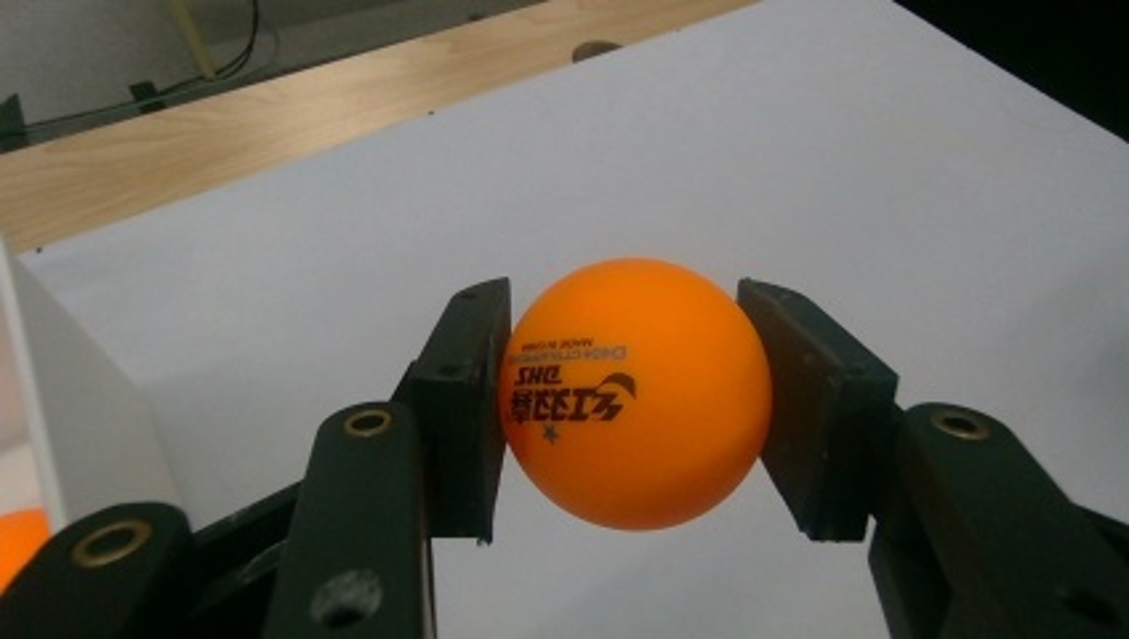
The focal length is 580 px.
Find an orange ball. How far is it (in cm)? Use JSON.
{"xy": [637, 384], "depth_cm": 7.9}
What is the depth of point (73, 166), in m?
0.321
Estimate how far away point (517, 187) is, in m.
0.316
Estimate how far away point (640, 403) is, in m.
0.078
